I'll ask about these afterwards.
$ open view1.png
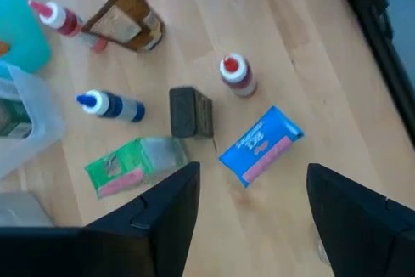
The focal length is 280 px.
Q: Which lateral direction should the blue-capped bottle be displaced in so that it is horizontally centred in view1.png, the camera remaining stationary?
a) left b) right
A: b
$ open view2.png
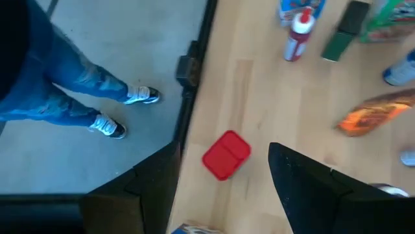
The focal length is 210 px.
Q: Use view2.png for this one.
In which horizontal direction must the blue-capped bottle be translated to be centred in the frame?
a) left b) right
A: a
